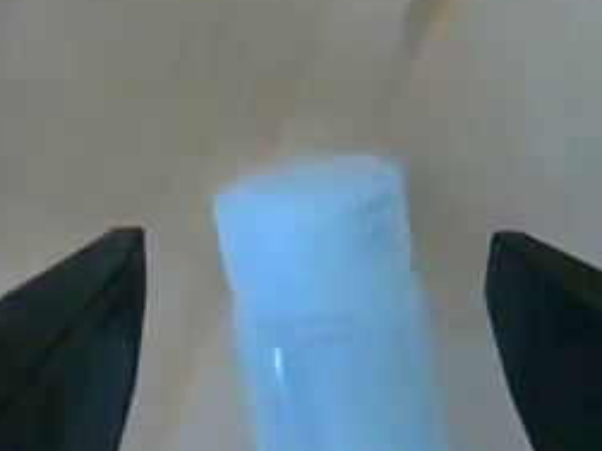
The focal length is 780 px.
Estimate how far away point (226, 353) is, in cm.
15.1
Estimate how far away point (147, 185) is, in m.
0.14
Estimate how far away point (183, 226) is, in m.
0.14
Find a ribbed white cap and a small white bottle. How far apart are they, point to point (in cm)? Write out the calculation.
Ribbed white cap: pixel (312, 224), depth ~ 13.4 cm
Small white bottle: pixel (334, 332), depth ~ 13.5 cm
Offset across the image ~ 1.9 cm
Depth offset = 13.5 - 13.4 = 0.1 cm
Straight-line distance = sqrt(offset across the image**2 + depth offset**2) = sqrt(1.9**2 + 0.1**2) = 1.9 cm
